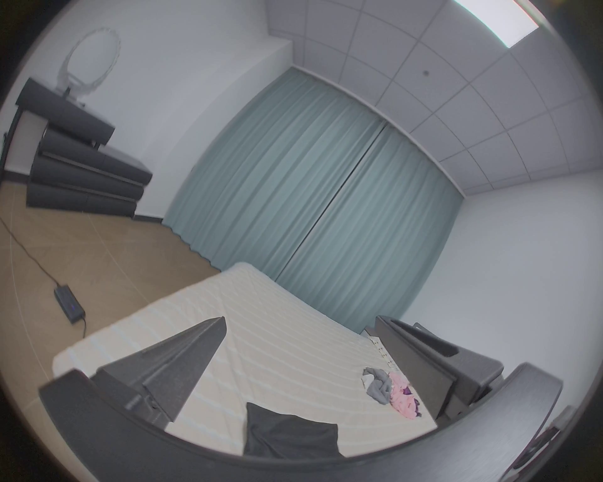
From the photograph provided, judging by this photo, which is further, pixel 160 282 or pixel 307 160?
pixel 307 160

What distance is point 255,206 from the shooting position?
175.9 cm

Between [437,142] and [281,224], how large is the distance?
227.1 centimetres

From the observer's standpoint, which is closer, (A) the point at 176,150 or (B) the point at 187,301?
(B) the point at 187,301

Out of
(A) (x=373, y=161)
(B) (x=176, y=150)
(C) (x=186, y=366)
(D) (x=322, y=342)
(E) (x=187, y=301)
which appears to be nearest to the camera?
(C) (x=186, y=366)

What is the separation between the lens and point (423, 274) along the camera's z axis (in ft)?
6.07

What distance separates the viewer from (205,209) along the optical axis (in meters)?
1.75

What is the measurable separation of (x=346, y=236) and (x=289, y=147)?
122.4 cm

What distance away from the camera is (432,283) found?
1.72 m

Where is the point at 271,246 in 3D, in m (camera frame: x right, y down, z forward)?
(-0.324, 0.058, 1.774)

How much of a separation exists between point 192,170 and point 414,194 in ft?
9.40

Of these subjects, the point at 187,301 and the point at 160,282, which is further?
the point at 160,282

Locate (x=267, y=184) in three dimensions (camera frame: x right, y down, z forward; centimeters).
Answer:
(-37.7, -63.9, 175.5)

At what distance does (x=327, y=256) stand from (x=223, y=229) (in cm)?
121.7

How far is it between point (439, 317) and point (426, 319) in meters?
0.16

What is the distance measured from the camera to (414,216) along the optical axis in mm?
1810

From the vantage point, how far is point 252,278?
1.22 metres

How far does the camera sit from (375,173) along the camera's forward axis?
5.825ft

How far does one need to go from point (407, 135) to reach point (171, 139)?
2.90m

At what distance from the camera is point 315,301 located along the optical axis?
1.81 meters

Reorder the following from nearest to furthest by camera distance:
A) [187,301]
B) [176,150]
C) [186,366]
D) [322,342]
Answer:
[186,366], [187,301], [322,342], [176,150]

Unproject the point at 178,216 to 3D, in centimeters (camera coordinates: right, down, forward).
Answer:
(-155.2, -31.5, 175.1)

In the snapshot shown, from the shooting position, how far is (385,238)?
1806mm
